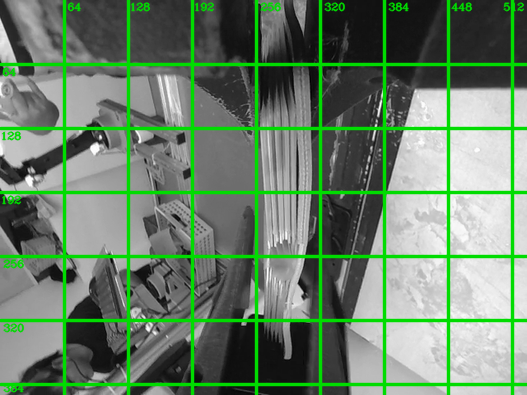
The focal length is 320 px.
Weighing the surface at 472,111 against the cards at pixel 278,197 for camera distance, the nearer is the cards at pixel 278,197.
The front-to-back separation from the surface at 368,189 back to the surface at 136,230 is 2782 millimetres.
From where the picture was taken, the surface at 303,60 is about 92 millimetres away.
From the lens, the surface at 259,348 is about 179 millimetres away.
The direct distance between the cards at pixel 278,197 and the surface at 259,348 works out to 114 millimetres.
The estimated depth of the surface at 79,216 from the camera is 2780 millimetres.
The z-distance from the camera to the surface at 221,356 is 143 millimetres.
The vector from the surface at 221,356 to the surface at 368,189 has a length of 473 millimetres.
